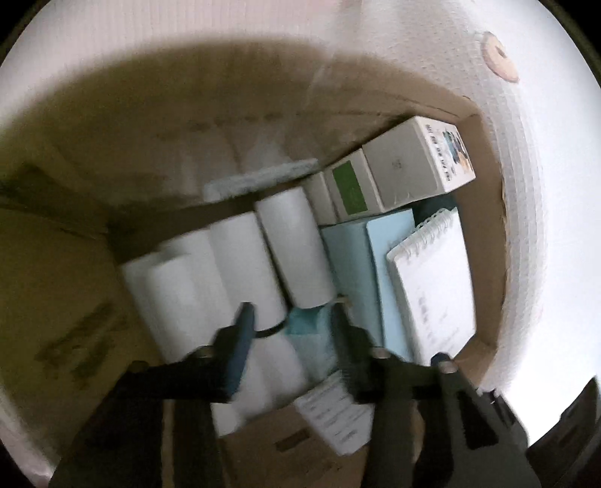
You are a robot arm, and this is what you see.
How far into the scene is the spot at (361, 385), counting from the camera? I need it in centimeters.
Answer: 6.7
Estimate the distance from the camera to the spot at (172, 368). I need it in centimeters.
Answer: 6.5
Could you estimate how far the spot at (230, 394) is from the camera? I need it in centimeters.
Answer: 6.4
